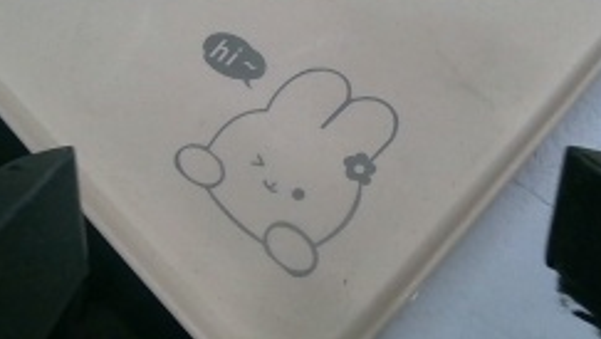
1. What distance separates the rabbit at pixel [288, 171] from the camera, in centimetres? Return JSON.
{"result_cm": 19.6}
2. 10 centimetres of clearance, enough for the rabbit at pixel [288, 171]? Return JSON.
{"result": true}
